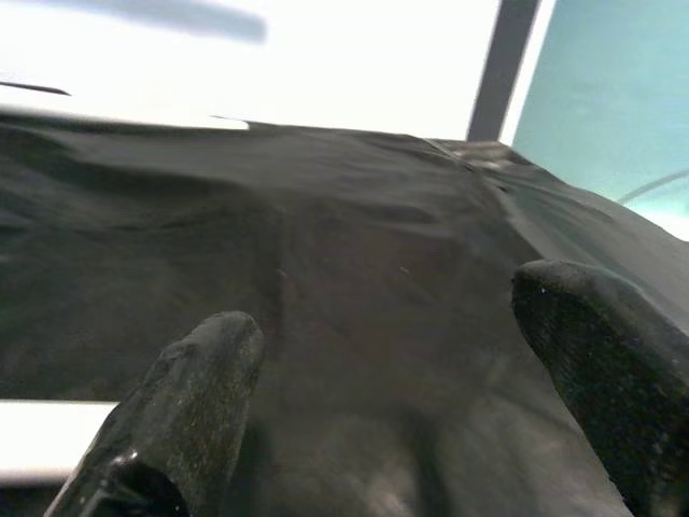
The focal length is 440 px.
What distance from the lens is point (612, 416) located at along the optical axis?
0.229ft

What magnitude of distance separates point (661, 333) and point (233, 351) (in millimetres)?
70

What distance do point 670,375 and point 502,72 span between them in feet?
2.25

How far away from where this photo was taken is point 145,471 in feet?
0.19

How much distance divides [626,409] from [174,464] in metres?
0.07

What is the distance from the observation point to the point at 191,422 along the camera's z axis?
0.07m

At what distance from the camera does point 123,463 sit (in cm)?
5.8

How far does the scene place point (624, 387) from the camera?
0.217 feet

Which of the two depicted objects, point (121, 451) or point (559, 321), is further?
point (559, 321)

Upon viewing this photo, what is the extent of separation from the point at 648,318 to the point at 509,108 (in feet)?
2.24

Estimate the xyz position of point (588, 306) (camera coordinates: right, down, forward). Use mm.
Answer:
(41, 9, 74)

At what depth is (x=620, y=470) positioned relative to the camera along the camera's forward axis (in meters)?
0.07

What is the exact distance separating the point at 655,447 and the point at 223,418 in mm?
66

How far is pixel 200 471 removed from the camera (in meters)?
0.07

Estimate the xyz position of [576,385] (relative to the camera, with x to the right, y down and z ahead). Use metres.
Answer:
(0.042, 0.024, 0.080)

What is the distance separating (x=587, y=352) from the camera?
0.247 feet

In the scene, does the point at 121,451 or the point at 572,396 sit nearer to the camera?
the point at 121,451

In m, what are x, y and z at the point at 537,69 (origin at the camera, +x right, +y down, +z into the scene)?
(0.290, -0.279, 0.660)

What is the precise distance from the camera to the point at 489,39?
63.5cm

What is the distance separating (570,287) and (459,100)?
25.18 inches
